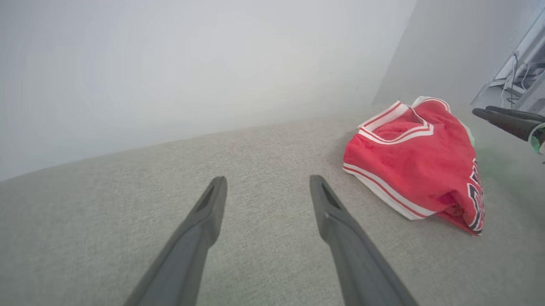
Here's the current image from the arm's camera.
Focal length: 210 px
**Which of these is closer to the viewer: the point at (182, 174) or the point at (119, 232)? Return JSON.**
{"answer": "point at (119, 232)"}

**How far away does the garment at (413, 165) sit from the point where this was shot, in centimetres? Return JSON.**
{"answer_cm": 24.0}

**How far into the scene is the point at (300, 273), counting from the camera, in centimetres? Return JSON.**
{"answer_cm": 19.5}

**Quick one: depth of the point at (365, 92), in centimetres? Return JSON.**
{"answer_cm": 72.4}

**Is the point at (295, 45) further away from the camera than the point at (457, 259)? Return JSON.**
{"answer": true}

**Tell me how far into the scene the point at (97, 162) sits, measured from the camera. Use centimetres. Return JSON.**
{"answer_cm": 29.8}

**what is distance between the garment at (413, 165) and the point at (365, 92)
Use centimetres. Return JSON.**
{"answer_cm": 55.4}

